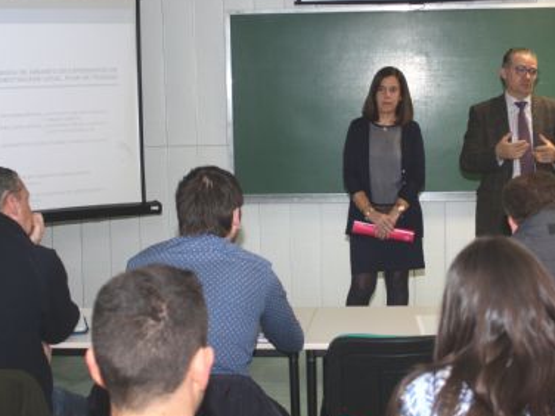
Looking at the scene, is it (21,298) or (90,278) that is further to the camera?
(90,278)

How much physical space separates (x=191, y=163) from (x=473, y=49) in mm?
2111

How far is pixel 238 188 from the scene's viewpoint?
2.87 metres

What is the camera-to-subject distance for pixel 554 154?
15.4 feet

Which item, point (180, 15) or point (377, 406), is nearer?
point (377, 406)

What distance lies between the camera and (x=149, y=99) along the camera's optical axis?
20.1 feet

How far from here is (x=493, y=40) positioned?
18.6 ft

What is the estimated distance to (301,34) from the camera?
19.2ft

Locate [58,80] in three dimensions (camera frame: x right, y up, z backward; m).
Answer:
(-1.40, 0.82, -5.58)

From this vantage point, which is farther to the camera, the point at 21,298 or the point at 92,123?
the point at 92,123

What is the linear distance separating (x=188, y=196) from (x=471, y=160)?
2.57m

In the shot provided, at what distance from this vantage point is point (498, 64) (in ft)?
18.7

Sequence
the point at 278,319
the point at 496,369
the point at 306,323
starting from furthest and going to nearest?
the point at 306,323, the point at 278,319, the point at 496,369

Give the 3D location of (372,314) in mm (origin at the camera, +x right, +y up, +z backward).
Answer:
(394, -441, -3558)

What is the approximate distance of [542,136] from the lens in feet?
15.9

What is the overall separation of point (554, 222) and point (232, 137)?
3715 mm

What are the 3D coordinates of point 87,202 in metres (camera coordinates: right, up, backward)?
(-1.26, 0.04, -5.80)

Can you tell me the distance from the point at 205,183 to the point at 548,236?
108 cm

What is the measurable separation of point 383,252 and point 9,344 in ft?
8.61

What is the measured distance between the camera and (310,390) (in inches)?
131

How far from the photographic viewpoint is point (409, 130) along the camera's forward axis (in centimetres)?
493

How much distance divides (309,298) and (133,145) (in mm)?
1630

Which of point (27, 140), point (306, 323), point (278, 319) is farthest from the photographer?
point (27, 140)
